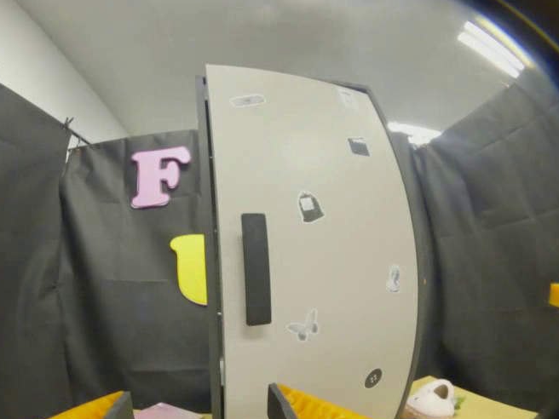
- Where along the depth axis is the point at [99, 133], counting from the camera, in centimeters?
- Roughly 201.8 cm.
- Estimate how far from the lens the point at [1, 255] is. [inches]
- Roughly 19.9 in.
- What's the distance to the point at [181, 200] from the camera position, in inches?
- Roughly 42.7 in.
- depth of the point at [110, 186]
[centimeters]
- Roughly 104.8 cm.
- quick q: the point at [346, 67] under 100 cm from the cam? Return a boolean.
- False
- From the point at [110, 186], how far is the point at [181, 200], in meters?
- Roughly 0.349 m.
